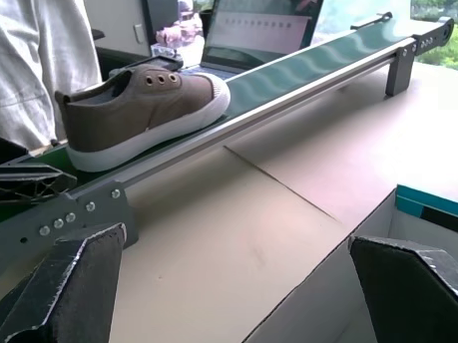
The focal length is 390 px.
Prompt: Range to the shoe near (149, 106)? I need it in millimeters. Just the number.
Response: 301

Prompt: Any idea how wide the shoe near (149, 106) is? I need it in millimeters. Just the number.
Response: 61

